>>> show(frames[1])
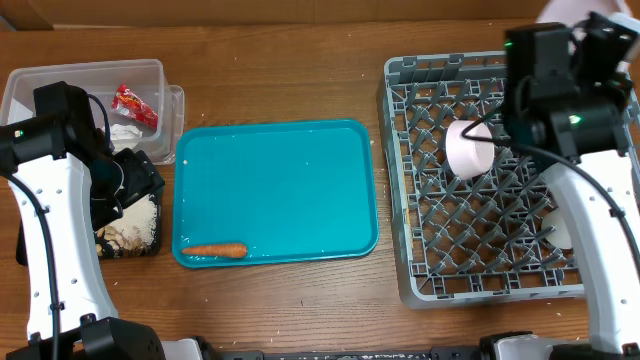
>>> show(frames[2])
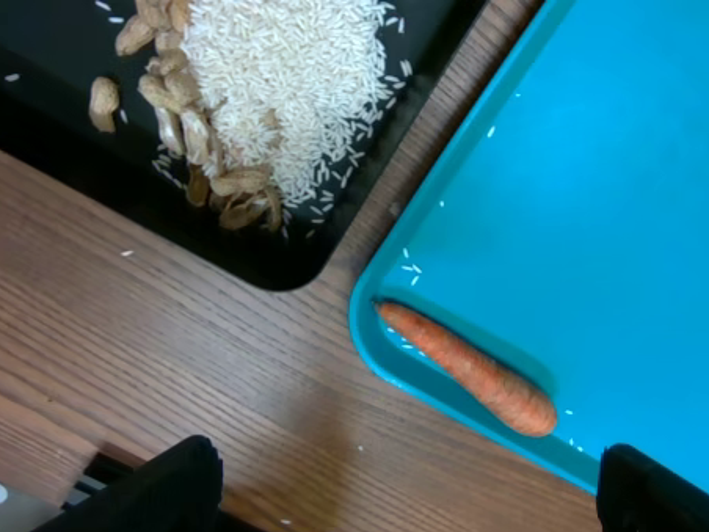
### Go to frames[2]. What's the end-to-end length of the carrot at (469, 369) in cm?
About 12.2 centimetres.

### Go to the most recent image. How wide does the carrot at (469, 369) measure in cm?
About 2.2 centimetres.

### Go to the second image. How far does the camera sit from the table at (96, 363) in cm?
About 30.1 centimetres.

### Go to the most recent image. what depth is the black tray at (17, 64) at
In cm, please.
About 23.7 centimetres.

